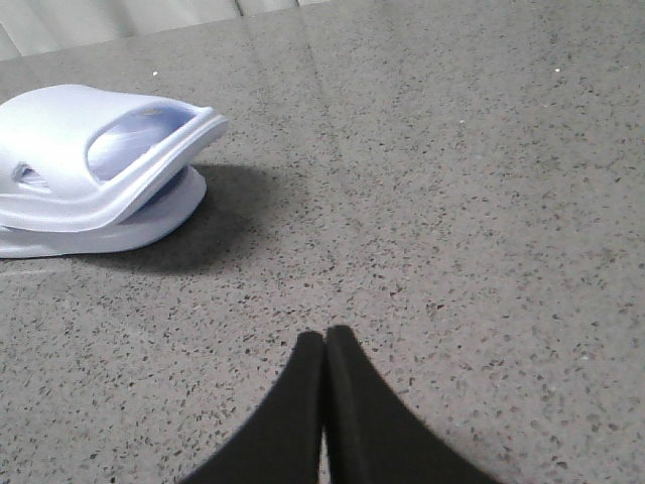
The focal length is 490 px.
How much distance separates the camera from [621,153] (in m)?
0.257

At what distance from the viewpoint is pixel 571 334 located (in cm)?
19.3

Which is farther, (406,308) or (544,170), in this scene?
(544,170)

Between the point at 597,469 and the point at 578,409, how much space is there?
2.0 cm

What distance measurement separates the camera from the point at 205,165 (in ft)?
1.191

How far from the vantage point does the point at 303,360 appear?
0.315ft

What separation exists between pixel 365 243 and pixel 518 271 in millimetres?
77

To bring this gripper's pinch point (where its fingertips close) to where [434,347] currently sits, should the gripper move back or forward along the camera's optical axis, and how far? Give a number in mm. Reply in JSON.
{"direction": "forward", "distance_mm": 88}

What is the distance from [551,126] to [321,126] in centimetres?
15.3

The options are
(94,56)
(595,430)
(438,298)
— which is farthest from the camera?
(94,56)

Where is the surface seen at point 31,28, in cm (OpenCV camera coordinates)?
(-41.0, -28.3, 69.2)

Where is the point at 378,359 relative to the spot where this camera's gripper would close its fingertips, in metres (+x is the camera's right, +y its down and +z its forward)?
(0.021, 0.022, 0.091)

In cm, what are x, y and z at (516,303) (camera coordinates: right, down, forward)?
(8.0, 3.0, 21.0)

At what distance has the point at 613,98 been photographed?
29.2 centimetres

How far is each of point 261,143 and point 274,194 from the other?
67mm

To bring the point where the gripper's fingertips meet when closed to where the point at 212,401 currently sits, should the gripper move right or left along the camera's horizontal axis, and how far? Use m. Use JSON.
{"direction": "left", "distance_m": 0.050}

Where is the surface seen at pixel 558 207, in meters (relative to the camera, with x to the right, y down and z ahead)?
(0.113, -0.012, 0.242)

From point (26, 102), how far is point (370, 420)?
0.275 m

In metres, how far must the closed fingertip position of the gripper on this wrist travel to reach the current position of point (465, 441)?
0.086

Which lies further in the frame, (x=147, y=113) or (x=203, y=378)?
(x=147, y=113)

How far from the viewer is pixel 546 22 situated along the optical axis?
1.244 feet

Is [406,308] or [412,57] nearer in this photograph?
[406,308]

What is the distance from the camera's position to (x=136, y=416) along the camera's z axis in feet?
0.722

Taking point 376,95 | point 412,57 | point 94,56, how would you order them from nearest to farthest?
point 376,95
point 412,57
point 94,56

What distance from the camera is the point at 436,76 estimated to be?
36.7 centimetres

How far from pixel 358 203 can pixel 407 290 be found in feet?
0.242

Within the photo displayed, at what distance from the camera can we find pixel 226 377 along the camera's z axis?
223 mm
